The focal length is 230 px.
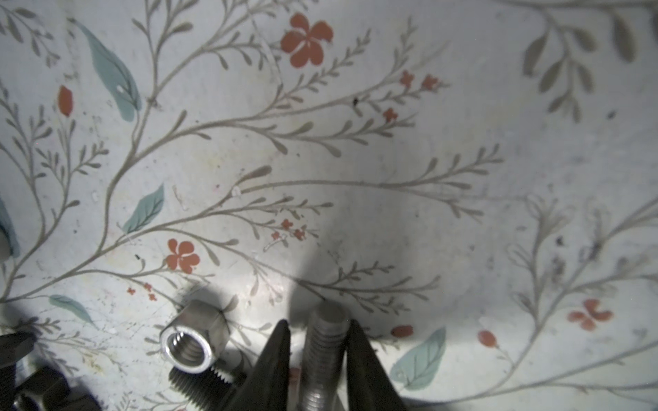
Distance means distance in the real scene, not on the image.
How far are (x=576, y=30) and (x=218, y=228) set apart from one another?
12.3 centimetres

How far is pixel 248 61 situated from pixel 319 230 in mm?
58

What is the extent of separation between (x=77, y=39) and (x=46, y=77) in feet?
0.067

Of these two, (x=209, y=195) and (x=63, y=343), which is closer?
(x=209, y=195)

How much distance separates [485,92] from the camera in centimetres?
6.9

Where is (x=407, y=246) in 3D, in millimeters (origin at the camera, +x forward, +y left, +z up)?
(85, -28, -13)

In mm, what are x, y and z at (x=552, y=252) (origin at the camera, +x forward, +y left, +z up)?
(81, -73, -14)

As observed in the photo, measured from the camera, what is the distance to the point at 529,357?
3.67 inches

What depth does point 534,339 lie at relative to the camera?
3.57 inches

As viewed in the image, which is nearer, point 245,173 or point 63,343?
point 245,173

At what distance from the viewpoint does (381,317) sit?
0.095 meters

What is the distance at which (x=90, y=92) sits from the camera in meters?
0.079

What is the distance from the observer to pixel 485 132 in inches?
2.84

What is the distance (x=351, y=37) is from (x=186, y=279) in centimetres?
10.7

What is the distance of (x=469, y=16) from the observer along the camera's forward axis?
0.064m

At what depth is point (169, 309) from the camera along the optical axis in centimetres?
10.5
